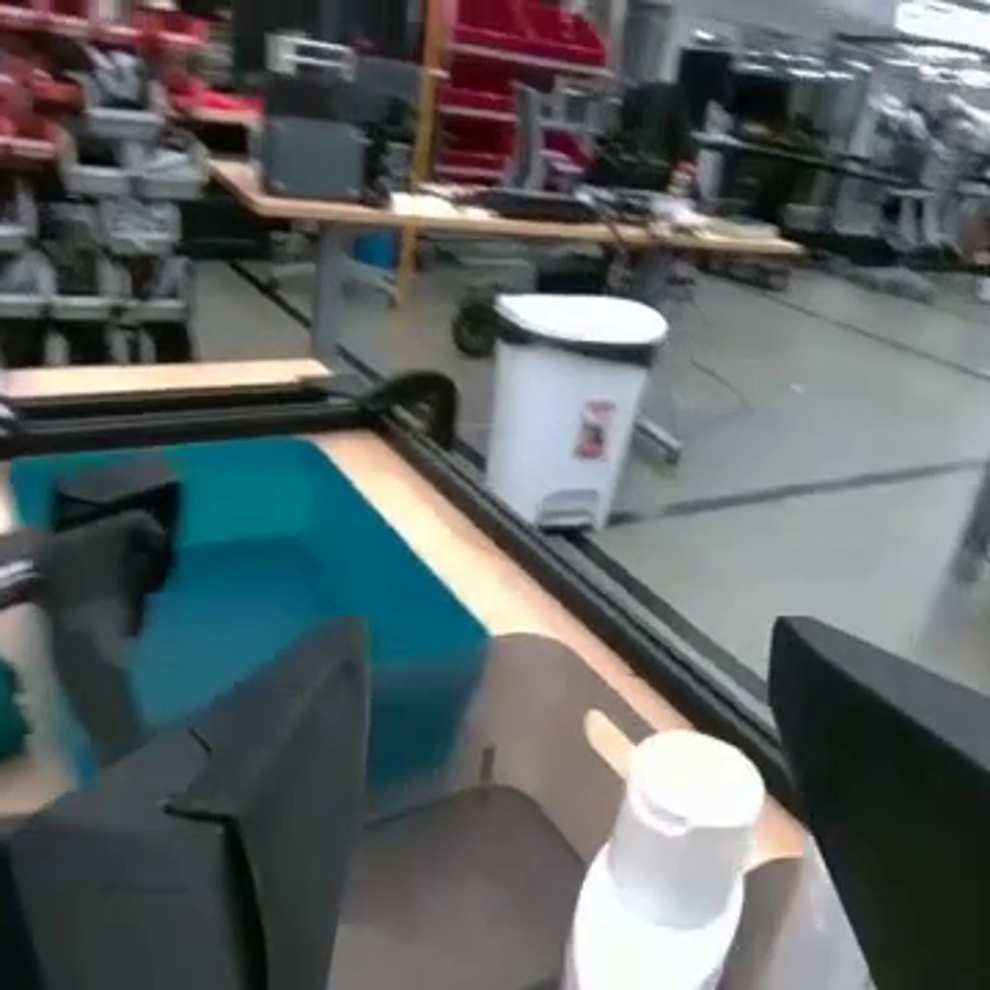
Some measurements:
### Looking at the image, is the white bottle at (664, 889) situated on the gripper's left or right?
Right

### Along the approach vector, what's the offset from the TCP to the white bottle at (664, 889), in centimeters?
4.6 centimeters

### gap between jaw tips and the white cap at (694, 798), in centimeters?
8.6 centimeters

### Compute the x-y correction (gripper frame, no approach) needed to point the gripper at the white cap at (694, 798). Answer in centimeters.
Right: 2.9 centimeters; down: 6.4 centimeters

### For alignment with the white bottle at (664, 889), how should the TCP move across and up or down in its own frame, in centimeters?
Right: 2.3 centimeters; down: 8.3 centimeters

